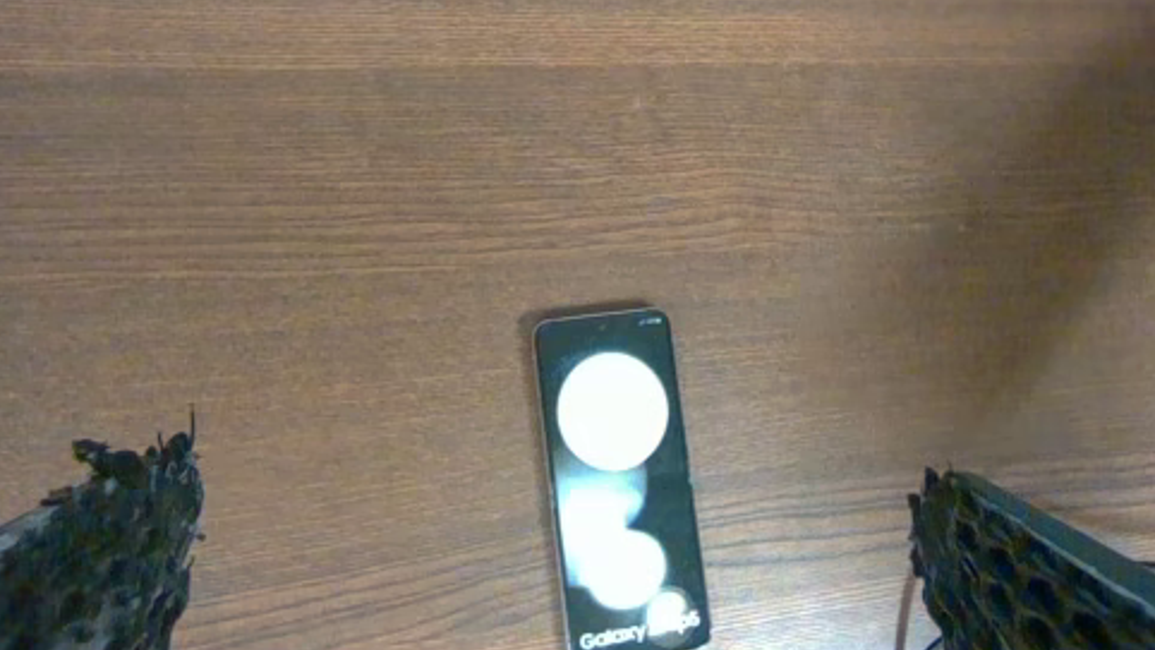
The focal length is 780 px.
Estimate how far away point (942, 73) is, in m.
0.479
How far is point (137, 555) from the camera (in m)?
0.088
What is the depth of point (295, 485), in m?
0.352
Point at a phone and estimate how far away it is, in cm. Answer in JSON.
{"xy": [614, 437], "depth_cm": 38.3}
